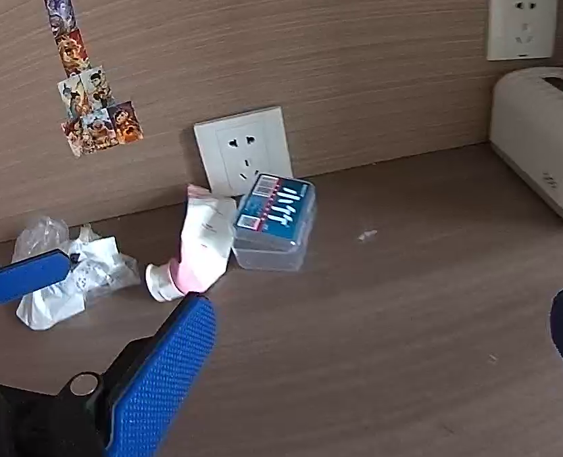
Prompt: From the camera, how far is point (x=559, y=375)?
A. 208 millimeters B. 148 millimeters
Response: A

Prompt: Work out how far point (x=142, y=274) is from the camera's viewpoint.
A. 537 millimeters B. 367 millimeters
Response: B

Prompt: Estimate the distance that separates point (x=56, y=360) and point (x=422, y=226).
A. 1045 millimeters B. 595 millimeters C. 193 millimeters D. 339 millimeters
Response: D

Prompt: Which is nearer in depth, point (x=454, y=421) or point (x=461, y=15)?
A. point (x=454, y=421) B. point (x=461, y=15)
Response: A

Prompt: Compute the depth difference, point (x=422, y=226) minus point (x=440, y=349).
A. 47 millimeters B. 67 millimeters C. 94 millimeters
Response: C

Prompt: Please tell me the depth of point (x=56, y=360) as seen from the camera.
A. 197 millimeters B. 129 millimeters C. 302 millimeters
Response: C

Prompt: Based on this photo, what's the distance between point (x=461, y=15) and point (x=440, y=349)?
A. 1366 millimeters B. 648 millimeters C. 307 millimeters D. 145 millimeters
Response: C

